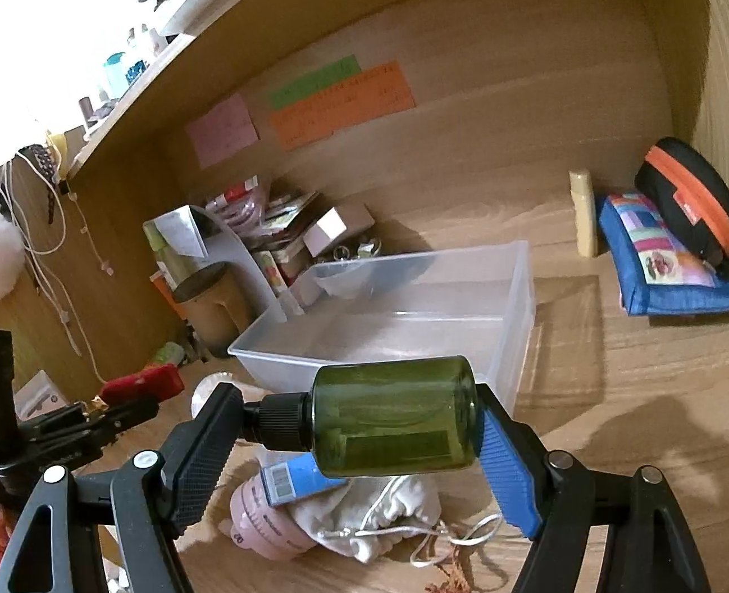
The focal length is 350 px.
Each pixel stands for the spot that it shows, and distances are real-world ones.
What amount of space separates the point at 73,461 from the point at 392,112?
1.526ft

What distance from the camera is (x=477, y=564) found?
14.9 centimetres

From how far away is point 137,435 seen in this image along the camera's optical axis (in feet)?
1.215

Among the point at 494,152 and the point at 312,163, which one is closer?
the point at 494,152

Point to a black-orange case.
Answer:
(693, 203)

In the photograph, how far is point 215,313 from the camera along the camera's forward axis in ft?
1.395

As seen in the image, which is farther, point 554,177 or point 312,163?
point 312,163

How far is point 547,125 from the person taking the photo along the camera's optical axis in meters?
0.323

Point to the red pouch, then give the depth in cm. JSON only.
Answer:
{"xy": [143, 383], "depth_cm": 22.1}

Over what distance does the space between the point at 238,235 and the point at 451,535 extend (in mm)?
424

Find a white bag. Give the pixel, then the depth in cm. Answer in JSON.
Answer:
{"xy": [390, 512], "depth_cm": 16.8}

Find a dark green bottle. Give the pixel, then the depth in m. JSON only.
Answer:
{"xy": [396, 425], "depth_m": 0.098}

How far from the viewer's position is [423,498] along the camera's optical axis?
0.174m

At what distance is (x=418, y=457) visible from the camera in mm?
97

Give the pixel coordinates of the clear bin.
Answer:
[413,287]

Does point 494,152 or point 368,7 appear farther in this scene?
point 494,152

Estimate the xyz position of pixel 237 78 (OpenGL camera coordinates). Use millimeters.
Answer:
(-168, 297, -380)

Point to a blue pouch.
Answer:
[660,265]

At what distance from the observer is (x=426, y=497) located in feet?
0.576

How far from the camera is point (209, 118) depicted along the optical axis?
47.5cm

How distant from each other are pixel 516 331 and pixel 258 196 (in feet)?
1.222

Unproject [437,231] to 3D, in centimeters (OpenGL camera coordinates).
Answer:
(10.0, 8.8, -46.1)

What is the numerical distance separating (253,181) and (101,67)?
337 millimetres
